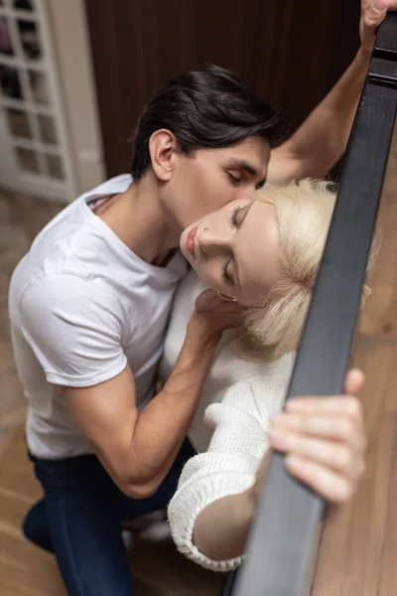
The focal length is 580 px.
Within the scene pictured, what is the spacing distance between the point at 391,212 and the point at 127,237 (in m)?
1.25

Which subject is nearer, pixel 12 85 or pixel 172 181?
pixel 172 181

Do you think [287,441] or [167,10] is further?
[167,10]

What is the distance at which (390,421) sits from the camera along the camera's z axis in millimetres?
1616

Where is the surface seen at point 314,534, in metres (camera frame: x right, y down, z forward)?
(0.07, 0.15, 0.37)

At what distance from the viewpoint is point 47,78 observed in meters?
2.15

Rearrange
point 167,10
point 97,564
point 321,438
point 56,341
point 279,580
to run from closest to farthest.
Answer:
1. point 279,580
2. point 321,438
3. point 56,341
4. point 97,564
5. point 167,10

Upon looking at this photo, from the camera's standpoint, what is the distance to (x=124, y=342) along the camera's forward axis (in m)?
1.15

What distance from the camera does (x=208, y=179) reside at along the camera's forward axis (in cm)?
102

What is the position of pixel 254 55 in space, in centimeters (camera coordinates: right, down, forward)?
(17, -74, 176)

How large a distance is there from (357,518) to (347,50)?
1.26 m

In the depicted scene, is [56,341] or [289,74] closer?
[56,341]

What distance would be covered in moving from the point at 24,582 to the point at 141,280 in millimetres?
978

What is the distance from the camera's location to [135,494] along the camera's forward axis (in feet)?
3.46

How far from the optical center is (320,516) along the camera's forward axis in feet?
1.26

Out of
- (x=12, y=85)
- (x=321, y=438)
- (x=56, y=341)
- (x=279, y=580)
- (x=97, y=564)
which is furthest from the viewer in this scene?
(x=12, y=85)

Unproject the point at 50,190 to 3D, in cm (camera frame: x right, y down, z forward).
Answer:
(-65, -47, 256)

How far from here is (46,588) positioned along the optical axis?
1554mm

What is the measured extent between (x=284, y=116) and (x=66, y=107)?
134 cm

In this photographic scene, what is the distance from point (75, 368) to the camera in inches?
39.7

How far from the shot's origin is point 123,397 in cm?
102

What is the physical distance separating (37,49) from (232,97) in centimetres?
139

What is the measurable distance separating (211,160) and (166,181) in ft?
0.32
